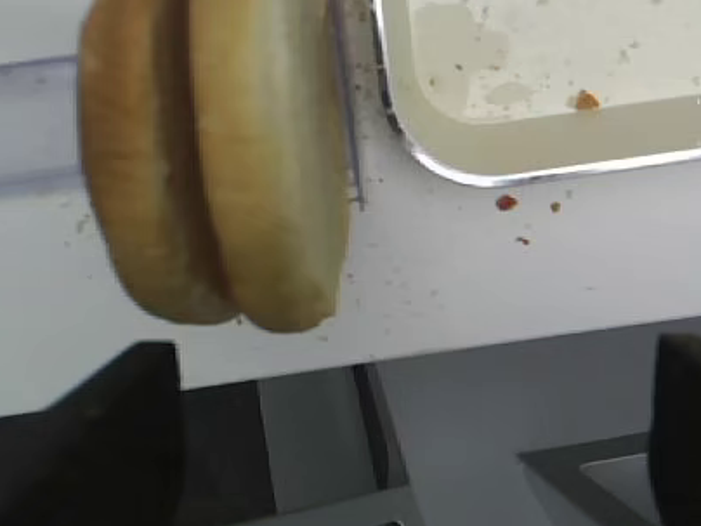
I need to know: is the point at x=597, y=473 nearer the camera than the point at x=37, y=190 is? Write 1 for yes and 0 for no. 0
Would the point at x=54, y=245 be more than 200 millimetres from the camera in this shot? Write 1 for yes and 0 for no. 1
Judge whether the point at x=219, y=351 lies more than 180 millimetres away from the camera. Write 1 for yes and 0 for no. 1
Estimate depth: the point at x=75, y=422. The point at x=75, y=422 has a depth from the camera of 96 millimetres.
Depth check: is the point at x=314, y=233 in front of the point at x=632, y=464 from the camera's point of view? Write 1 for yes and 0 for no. 1
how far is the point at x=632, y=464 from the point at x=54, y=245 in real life The actual distance between the point at x=54, y=245 and the point at x=632, y=464 is close to 338 millimetres.
